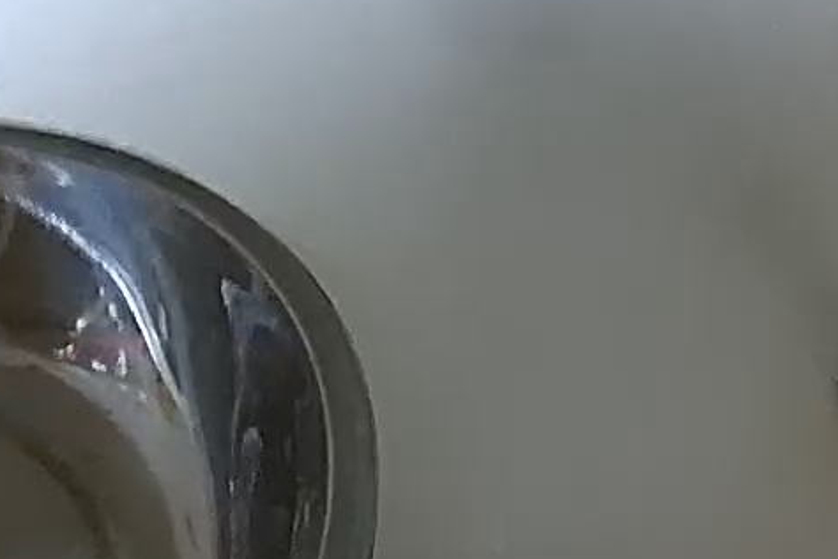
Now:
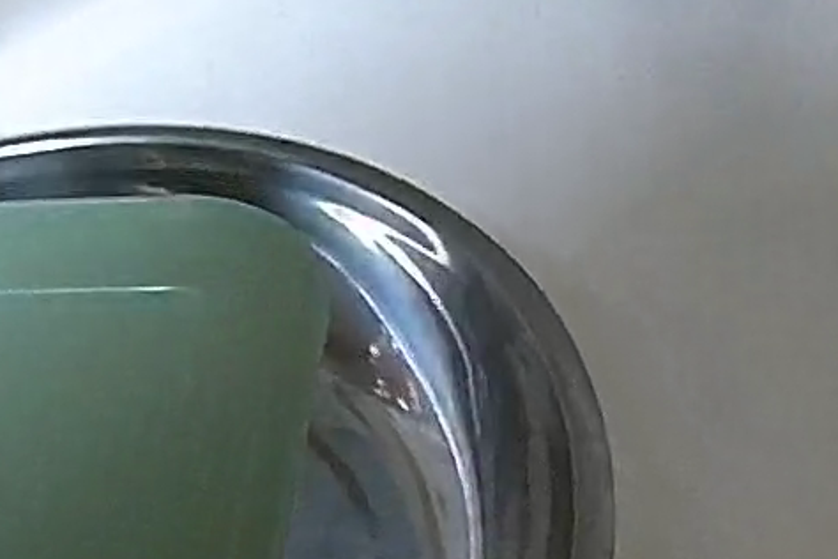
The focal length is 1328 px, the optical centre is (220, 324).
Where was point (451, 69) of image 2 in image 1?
[236, 22]
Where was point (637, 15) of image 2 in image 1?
out of view
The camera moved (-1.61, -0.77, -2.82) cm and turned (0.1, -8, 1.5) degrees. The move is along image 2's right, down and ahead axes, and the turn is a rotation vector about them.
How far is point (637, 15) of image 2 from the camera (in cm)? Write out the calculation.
Same point in image 1: out of view, so can't triangulate
Depth ≈ 38.4 cm
